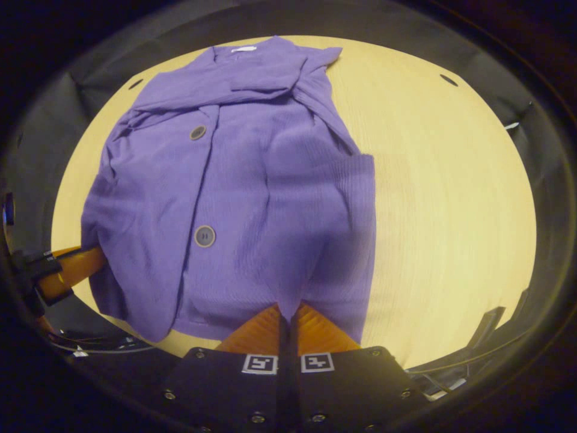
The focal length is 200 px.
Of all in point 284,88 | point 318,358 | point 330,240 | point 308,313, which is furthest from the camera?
point 284,88

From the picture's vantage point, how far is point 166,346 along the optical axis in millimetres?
141

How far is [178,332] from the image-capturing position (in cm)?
14.5

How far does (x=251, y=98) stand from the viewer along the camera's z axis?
0.576 feet

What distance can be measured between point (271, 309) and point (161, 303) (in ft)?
0.38

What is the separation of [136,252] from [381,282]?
0.795ft

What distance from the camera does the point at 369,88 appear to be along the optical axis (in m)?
0.20

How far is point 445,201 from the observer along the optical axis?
154mm

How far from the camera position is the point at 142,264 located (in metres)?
0.15

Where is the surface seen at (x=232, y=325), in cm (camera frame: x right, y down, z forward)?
(-4.9, 10.7, 13.9)

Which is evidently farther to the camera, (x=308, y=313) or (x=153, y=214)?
(x=153, y=214)

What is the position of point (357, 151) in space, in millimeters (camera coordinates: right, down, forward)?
(60, -64, 151)

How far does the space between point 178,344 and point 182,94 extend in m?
0.35

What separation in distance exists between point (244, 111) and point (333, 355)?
246 millimetres

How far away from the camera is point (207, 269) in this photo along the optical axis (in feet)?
0.48

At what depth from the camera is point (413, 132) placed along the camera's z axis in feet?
0.58

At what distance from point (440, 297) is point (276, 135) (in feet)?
0.81

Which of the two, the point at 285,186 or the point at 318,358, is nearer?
the point at 318,358

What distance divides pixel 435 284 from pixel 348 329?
0.10m

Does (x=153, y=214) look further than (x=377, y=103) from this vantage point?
No

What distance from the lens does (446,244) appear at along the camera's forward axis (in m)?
0.14

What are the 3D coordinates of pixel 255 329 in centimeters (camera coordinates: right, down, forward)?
(-2.0, 7.9, 9.9)

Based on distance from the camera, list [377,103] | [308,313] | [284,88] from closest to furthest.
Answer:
[308,313], [284,88], [377,103]
